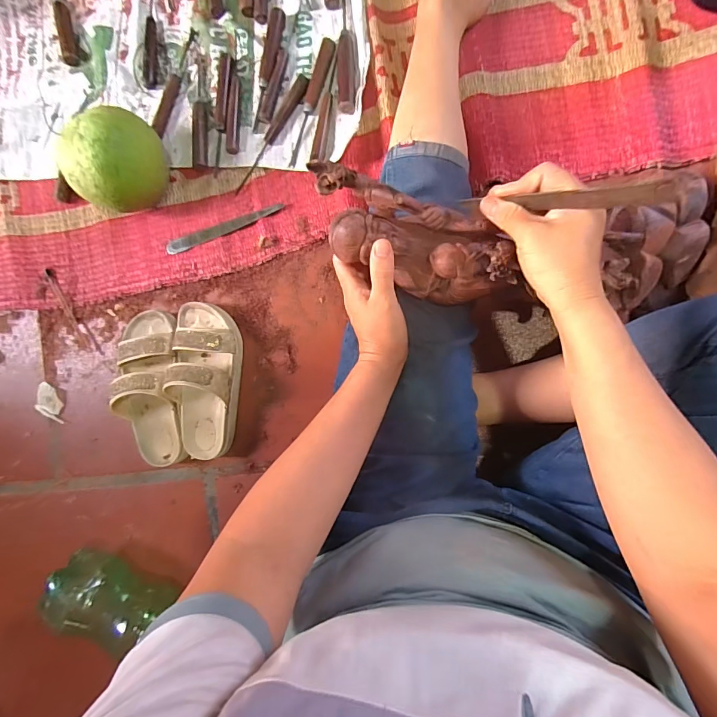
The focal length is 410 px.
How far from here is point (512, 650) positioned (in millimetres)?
226

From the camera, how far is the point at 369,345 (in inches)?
15.50

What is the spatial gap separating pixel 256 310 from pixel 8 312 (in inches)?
17.22

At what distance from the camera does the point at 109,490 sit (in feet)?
2.137

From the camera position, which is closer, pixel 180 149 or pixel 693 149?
pixel 693 149

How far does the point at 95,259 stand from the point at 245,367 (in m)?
0.309

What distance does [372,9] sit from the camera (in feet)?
1.855

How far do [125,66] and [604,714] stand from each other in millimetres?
901

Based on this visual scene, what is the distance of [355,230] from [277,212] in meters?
0.297

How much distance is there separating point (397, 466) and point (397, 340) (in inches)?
4.87

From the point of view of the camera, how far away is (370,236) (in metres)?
0.361

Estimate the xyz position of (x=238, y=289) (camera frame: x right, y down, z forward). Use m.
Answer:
(-0.183, -0.106, 0.621)

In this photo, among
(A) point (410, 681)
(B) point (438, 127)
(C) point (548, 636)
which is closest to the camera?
(A) point (410, 681)

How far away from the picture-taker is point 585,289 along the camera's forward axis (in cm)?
29.9

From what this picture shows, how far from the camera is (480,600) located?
28.9cm

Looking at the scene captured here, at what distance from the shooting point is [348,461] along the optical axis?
369 millimetres

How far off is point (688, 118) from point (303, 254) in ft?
1.754

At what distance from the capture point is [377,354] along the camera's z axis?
380 mm

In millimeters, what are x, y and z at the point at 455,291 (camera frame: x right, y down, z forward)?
(96, -66, 399)

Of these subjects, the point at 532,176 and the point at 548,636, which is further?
the point at 532,176

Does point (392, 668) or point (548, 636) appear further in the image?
point (548, 636)

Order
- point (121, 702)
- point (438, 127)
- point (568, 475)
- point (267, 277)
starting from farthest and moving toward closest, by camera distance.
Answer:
point (267, 277) → point (438, 127) → point (568, 475) → point (121, 702)

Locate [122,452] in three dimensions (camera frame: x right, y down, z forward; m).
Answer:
(-0.376, 0.149, 0.647)
